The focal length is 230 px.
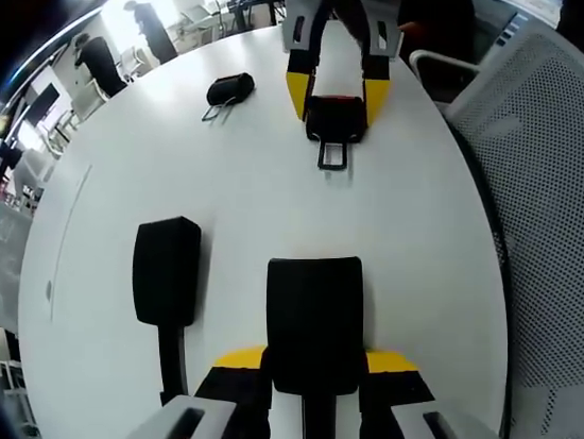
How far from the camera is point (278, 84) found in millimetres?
243

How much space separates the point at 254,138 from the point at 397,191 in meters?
0.14

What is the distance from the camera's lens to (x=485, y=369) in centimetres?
8.3

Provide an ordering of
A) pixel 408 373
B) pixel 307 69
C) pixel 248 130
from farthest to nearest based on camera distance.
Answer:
pixel 248 130
pixel 307 69
pixel 408 373

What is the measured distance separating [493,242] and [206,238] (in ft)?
0.73

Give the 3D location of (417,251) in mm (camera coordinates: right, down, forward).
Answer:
(83, 20, 131)

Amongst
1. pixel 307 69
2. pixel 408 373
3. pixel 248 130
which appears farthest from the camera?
pixel 248 130

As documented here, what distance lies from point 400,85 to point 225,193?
0.770 feet

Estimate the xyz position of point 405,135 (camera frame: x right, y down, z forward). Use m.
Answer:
(0.100, -0.079, 0.176)

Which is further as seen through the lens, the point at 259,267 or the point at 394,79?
the point at 394,79

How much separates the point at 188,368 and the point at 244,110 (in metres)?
0.25

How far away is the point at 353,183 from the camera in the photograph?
0.529 feet

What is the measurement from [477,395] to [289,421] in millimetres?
132

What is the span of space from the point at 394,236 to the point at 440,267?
0.04 m

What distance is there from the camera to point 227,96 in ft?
0.77

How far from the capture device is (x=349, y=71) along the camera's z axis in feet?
0.79

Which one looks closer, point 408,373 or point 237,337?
point 408,373

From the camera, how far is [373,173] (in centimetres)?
16.2

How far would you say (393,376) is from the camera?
67 millimetres

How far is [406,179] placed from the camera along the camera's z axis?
0.16 metres

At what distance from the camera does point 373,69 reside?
0.491 feet

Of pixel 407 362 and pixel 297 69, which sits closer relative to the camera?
pixel 407 362

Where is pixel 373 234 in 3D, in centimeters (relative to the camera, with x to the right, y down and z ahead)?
(5.4, 0.9, 14.2)
